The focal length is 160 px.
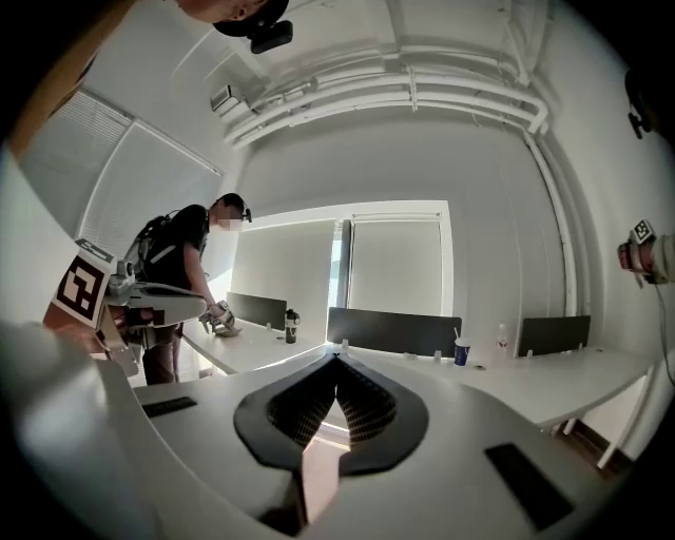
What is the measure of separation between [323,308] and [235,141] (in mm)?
2344

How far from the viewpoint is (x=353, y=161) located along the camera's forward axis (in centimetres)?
120.8

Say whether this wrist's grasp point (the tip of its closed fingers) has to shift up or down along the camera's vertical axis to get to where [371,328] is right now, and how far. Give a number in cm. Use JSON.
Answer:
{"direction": "down", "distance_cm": 28.6}

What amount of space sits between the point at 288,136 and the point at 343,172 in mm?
1121

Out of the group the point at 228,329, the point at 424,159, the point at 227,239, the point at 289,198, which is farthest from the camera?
the point at 227,239

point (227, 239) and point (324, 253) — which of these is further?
point (227, 239)

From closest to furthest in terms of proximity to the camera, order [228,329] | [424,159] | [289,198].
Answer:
[228,329]
[424,159]
[289,198]

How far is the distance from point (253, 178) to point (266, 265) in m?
1.090

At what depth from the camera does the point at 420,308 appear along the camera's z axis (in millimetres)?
1054

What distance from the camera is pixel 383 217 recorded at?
1225mm

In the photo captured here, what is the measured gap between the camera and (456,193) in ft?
2.978

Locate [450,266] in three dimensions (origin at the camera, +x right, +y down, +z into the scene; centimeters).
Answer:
(72.6, -3.3, 89.5)

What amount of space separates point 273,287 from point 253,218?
0.731 metres

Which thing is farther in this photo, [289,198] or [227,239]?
[227,239]

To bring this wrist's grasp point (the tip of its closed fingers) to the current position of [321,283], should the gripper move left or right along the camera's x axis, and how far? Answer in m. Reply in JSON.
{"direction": "left", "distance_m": 0.129}

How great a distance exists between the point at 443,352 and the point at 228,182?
8.579 ft

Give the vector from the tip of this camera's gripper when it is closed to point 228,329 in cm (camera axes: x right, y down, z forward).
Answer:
(-68.2, 31.4, 74.6)

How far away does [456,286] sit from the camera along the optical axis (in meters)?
0.836

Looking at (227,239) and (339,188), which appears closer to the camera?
(339,188)

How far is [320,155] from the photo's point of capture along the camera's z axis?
52.84 inches

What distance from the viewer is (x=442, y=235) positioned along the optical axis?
1.042 metres

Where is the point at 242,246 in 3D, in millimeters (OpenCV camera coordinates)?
(-1113, -292, 1673)

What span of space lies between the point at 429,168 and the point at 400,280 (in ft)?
2.961

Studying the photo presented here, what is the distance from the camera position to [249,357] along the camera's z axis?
649 mm

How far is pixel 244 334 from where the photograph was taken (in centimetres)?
94.7

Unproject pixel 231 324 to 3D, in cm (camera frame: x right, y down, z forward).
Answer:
(-66.2, 33.0, 85.6)

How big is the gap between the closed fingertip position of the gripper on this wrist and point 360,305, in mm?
1126
